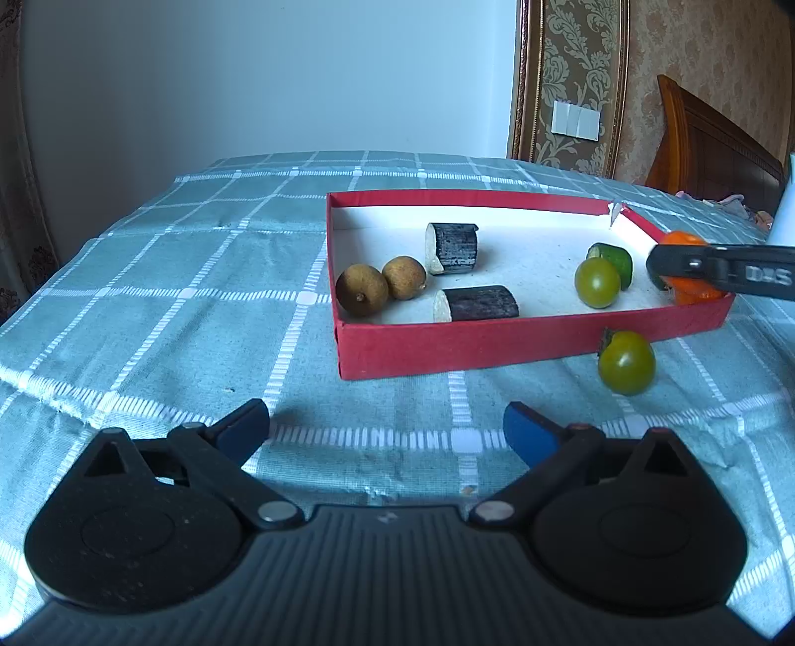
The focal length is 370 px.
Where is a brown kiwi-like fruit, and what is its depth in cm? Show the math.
Pixel: (362, 290)
Edges: (343, 272), (381, 308)
Apparent size = √((381 − 343)² + (308 − 272)²) = 52 px
Actual size ≈ 2.8 cm
Distance from the camera = focal length × actual size / apparent size = 370 × 2.8 / 52 = 19.9 cm
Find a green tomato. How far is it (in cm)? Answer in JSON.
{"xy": [597, 281], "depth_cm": 21.0}
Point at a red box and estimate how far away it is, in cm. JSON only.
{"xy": [528, 223], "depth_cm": 32.8}
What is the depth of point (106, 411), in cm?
14.0
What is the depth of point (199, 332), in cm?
19.6
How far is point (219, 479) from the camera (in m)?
0.07
